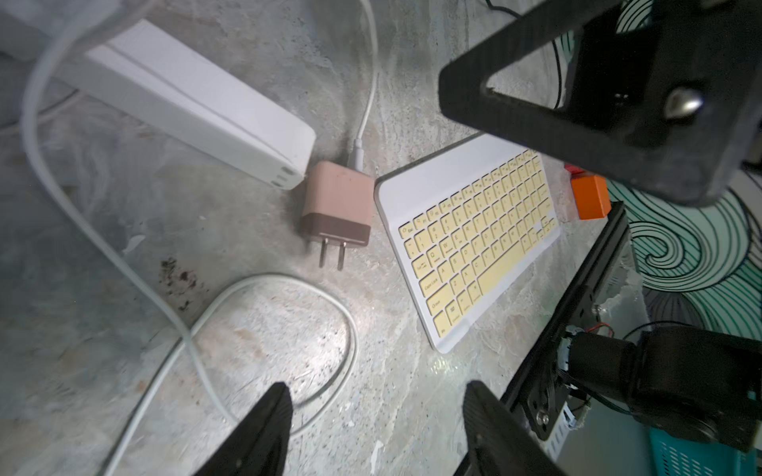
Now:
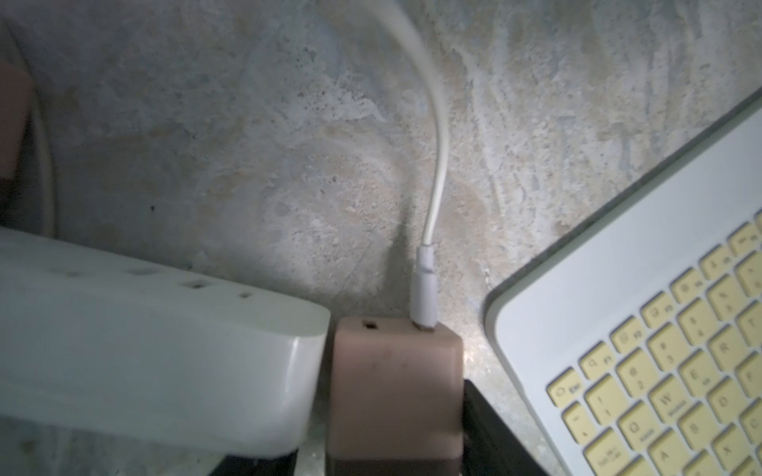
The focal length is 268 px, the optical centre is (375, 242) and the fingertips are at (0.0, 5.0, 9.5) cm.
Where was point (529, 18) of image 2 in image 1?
[405, 56]
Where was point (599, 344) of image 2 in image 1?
[422, 214]
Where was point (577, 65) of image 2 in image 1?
[423, 87]
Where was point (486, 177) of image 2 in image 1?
[381, 122]
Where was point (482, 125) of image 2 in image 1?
[381, 96]
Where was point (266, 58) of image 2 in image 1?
[276, 12]
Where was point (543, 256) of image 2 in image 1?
[402, 168]
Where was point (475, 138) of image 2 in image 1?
[377, 101]
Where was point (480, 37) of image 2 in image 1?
[383, 54]
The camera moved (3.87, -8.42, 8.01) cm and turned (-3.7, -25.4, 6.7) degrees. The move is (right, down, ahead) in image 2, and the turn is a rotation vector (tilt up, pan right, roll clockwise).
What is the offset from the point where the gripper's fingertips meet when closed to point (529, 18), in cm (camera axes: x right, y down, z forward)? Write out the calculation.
Same point in image 1: (405, 56)
Lens distortion: small, but non-square pixels can throw off triangulation
Estimated depth: about 10.9 cm
Right of the camera: about 6.3 cm
Down from the camera: about -8.6 cm
From the fingertips = (right, down, depth) - fingertips = (6.3, -8.6, 10.9) - (0.0, 5.0, 9.5) = (6.3, -13.6, 1.4) cm
Would the fingertips close on that exact spot? no
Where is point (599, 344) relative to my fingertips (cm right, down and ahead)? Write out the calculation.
Same point in image 1: (422, 214)
Lens distortion: small
Corrected for the turn = (422, 214) rotated by (3.7, 25.4, -6.7) degrees = (560, 174)
Parallax in y = 174 - 344 = -170 px
Pixels from centre = 174 - 242 = -68 px
Depth = (focal length * move down - pixels from centre * move ahead) / parallax = (268 * (-8.42) - (-68) * 8.01) / (-170) = (-2256.56 - (-544.68)) / (-170) = -1711.88 / (-170) = 10.1 cm
Right of the camera: about 8.5 cm
Down from the camera: about 3.6 cm
From the fingertips = (right, down, depth) - fingertips = (8.5, 3.6, 10.1) - (0.0, 5.0, 9.5) = (8.5, -1.4, 0.6) cm
Would the fingertips close on that exact spot? no
